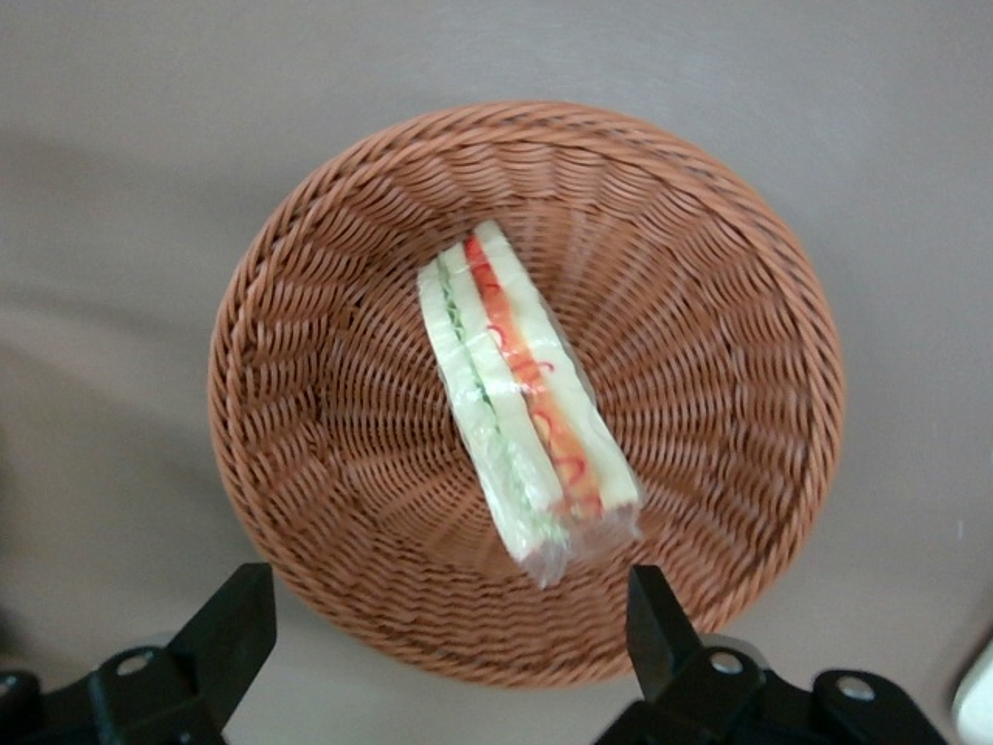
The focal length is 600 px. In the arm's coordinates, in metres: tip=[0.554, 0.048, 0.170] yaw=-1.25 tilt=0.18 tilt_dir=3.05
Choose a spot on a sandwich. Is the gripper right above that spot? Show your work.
Sandwich: at (518, 408)
Spot straight below the gripper: (478, 469)
Offset right in the picture ~ 0.015 m
Offset up in the picture ~ 0.018 m
Picture right, in the arm's axes = (cos(yaw), sin(yaw)) = (cos(-1.25), sin(-1.25)) = (0.315, -0.949)
Picture up, in the arm's axes = (-sin(yaw), cos(yaw)) = (0.949, 0.315)
Move = offset right * picture right + offset up * picture up = 0.015 * (0.315, -0.949) + 0.018 * (0.949, 0.315) = (0.022, -0.009) m
Target = tip + move = (0.554, 0.048) + (0.022, -0.009) = (0.576, 0.039) m
Length of the move = sqrt(0.022**2 + (-0.009)**2) = 0.024 m
Lined up (within 0.02 m)? 0.024 >= 0.02, so no
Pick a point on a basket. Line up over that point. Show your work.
Basket: at (311, 311)
Spot straight below the gripper: (478, 469)
Offset right in the picture ~ -0.090 m
Offset up in the picture ~ 0.040 m
Picture right, in the arm's axes = (cos(yaw), sin(yaw)) = (cos(-1.25), sin(-1.25)) = (0.315, -0.949)
Picture up, in the arm's axes = (-sin(yaw), cos(yaw)) = (0.949, 0.315)
Move = offset right * picture right + offset up * picture up = -0.090 * (0.315, -0.949) + 0.040 * (0.949, 0.315) = (0.010, 0.098) m
Target = tip + move = (0.554, 0.048) + (0.010, 0.098) = (0.564, 0.146) m
Length of the move = sqrt(0.010**2 + 0.098**2) = 0.099 m
Lined up before the move (within 0.02 m)? 0.099 >= 0.02, so no
